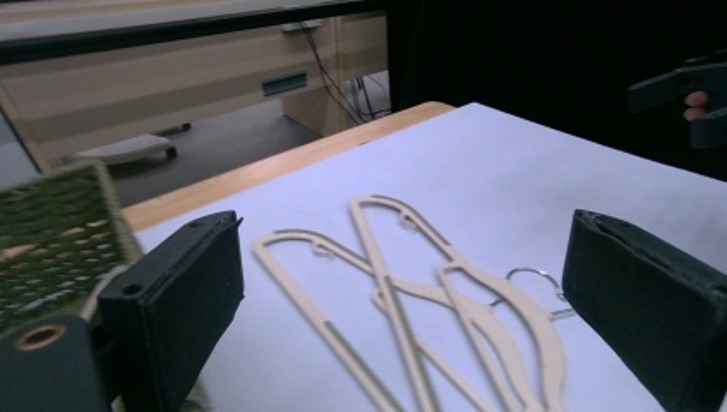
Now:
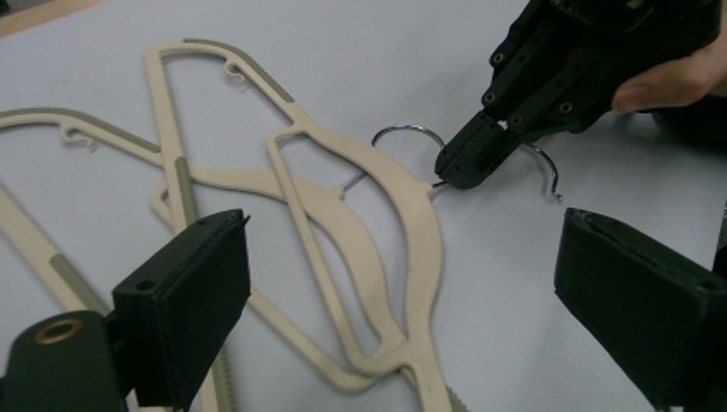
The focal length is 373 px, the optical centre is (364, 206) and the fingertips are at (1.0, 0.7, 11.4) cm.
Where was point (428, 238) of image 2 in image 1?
[553, 347]
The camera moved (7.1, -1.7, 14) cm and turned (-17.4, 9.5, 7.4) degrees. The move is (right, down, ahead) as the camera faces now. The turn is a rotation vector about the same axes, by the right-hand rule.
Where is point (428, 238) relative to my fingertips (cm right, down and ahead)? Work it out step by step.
Match in image 1: (553, 347)
Lens distortion: small
Without the rotation = (553, 347) rotated by (17.4, -9.5, -7.4) degrees = (480, 204)
Parallax in x = 480 − 428 = 52 px
Pixels from centre = 480 − 364 = 116 px
Depth = (focal length × move right − pixels from centre × move ahead) ÷ parallax = (373 × 7.1 − 116 × 14) ÷ 52 = (2648.3 − 1624) ÷ 52 = 1024.3 ÷ 52 = 19.7 cm
Right of the camera = (x − centre x) × depth ÷ focal length = (428 − 364) × 19.7 ÷ 373 = 3.4 cm
Down from the camera = (y − centre y) × depth ÷ focal length = (238 − 206) × 19.7 ÷ 373 = 1.7 cm
Offset = (right, down, depth) − fingertips = (3.4, 1.7, 19.7) − (1.0, 0.7, 11.4) = (2.4, 1.0, 8.3) cm
Is that point where the fingertips would close? no
